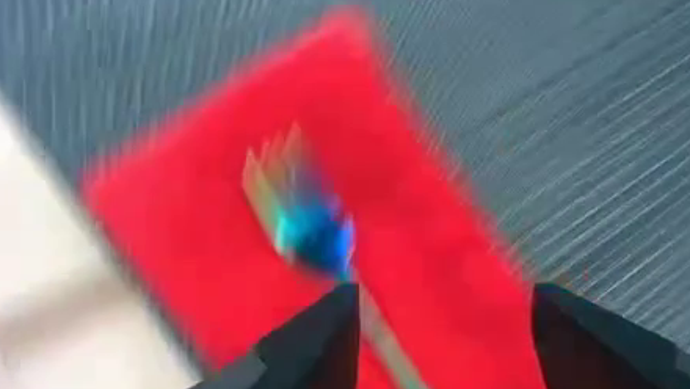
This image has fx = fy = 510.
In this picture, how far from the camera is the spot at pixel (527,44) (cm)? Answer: 23.2cm
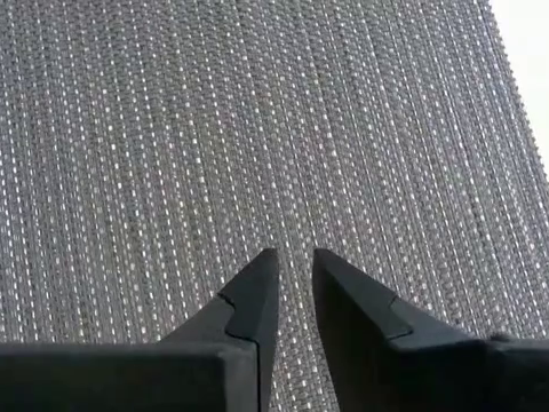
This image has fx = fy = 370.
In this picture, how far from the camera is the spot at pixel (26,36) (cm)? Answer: 20.0cm
